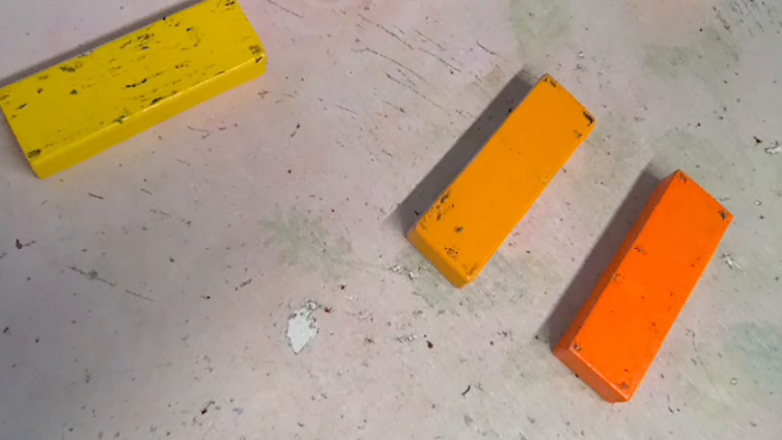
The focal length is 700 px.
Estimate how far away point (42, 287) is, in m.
0.234
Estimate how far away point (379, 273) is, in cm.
25.9
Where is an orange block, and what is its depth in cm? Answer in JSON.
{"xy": [612, 341], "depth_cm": 25.7}
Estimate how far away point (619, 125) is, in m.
0.298
